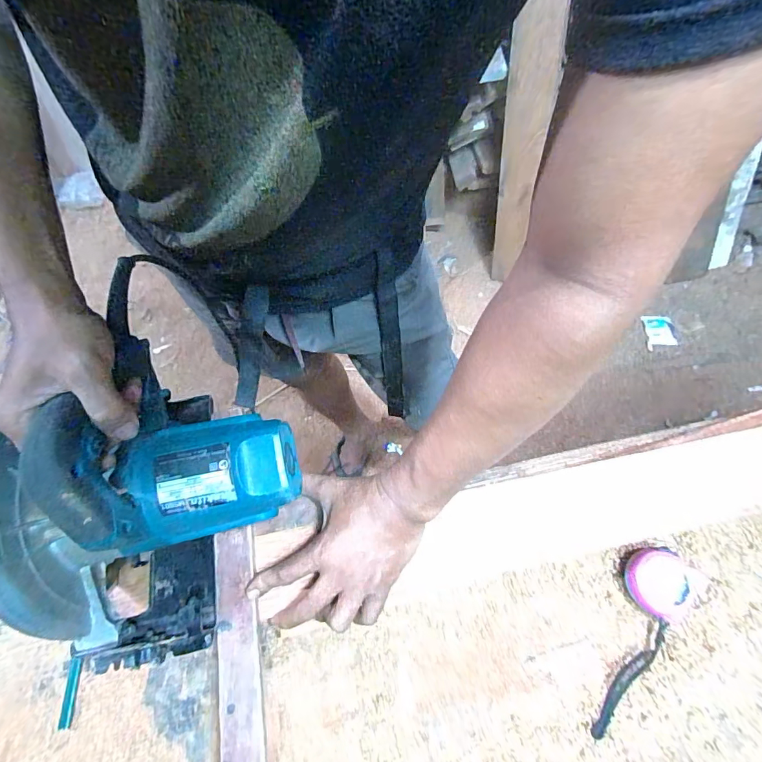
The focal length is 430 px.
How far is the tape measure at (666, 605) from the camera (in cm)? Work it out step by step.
Edge pixels: (638, 547), (601, 739)
Actual span ≈ 20.6 cm
Span in the image = √((638 - 601)² + (739 - 547)²) = 196 px
Distance from the camera = focal length · actual span / span in the image = 430 · 20.6 / 196 = 45.2 cm
